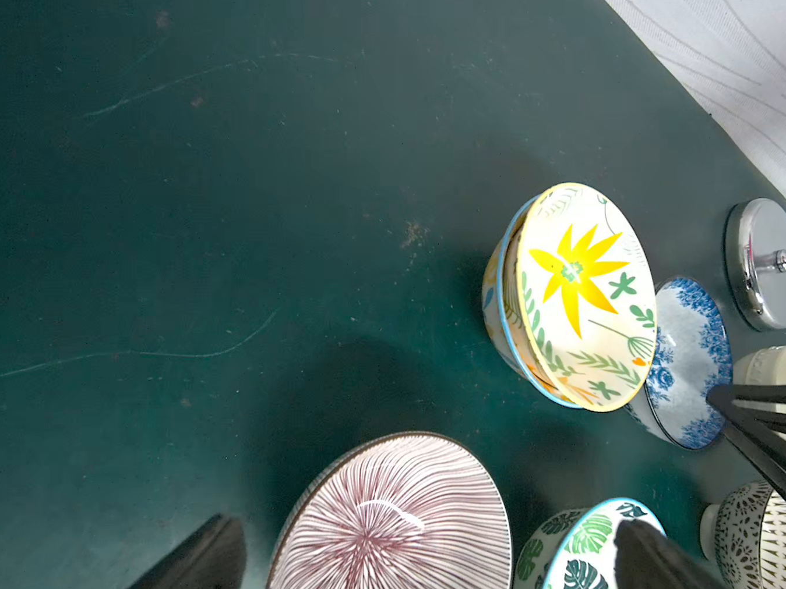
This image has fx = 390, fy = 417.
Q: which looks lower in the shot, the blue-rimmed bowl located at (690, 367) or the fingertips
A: the fingertips
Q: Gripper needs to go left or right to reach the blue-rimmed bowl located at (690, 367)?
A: right
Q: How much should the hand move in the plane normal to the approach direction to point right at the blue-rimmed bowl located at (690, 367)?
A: 20.9 cm right, 8.6 cm down
